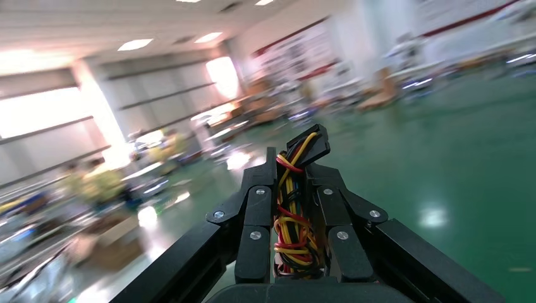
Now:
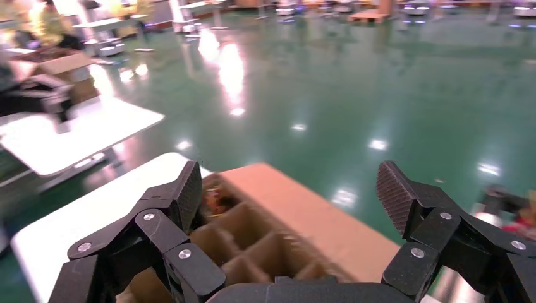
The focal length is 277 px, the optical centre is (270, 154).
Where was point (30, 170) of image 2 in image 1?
out of view
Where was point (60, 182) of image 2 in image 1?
out of view
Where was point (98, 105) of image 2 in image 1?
[147, 259]
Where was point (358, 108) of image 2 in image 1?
[395, 194]
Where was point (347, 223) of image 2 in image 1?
out of view
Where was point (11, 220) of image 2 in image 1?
out of view
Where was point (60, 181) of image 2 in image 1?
out of view
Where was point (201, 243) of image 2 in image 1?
out of view
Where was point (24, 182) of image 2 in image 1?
out of view
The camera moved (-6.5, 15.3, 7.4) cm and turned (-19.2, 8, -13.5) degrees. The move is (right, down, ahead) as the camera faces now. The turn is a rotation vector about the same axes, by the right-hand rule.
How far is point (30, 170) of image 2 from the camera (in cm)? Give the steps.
In image 1: out of view, so can't triangulate
Depth by eye ≈ 207.9 cm
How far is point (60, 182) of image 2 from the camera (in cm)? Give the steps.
In image 1: out of view, so can't triangulate
Depth by eye ≈ 201.9 cm
